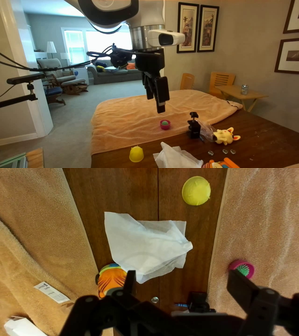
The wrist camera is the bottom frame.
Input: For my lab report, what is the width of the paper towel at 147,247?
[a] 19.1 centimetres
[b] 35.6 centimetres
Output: a
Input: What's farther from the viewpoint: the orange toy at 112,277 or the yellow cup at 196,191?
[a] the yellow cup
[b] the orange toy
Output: b
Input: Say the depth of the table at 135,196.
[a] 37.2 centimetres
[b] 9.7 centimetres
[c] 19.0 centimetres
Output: a
